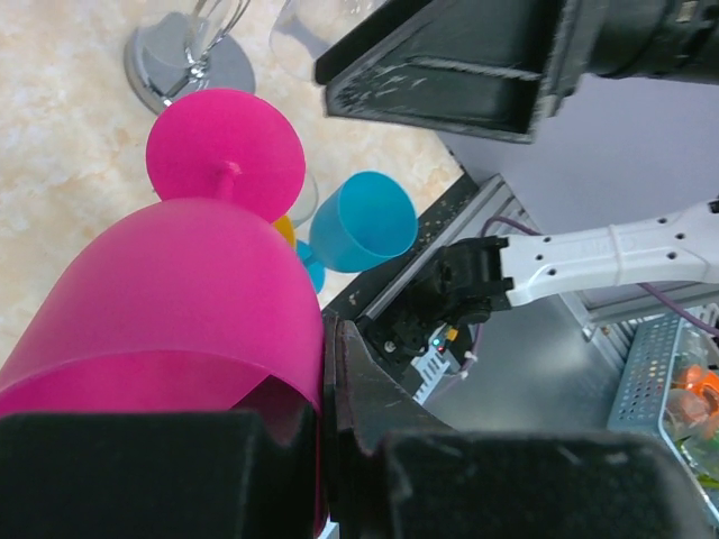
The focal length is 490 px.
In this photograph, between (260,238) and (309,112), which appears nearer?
(260,238)

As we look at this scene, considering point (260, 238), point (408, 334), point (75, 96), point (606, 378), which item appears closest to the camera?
point (260, 238)

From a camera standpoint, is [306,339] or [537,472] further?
[306,339]

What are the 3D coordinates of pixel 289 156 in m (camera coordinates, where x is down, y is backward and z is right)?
(-0.053, -0.228, -0.033)

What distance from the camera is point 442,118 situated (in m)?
0.197

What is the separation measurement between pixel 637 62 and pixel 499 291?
0.310 metres

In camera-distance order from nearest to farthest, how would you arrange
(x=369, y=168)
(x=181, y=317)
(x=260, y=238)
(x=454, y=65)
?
(x=181, y=317), (x=260, y=238), (x=454, y=65), (x=369, y=168)

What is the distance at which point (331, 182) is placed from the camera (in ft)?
2.051

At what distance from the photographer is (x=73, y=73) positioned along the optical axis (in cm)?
47.5

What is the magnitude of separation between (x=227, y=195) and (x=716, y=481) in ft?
2.910

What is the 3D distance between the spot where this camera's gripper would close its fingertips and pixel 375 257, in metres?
0.264

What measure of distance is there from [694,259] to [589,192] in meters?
0.337

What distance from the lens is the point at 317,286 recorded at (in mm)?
557

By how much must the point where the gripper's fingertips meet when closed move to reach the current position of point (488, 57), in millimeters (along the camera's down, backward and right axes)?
(-100, -39, 58)

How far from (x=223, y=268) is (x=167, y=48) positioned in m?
0.517

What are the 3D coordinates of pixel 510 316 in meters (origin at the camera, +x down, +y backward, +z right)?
(0.069, -0.737, 0.224)

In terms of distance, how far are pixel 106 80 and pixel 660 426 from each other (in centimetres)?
83.7

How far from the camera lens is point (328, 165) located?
631 mm

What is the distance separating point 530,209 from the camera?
834mm

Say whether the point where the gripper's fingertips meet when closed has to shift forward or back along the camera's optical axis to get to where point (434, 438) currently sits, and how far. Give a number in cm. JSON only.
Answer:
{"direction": "back", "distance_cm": 11.5}

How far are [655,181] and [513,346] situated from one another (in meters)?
0.300

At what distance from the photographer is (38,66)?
45.7 cm

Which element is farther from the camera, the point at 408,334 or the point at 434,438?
the point at 408,334

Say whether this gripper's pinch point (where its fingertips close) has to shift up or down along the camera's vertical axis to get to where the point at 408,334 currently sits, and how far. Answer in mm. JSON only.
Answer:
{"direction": "down", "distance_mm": 60}

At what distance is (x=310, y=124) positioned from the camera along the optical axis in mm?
634

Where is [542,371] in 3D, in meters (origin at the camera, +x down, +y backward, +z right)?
(0.152, -0.740, 0.271)

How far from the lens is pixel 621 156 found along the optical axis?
2.301ft
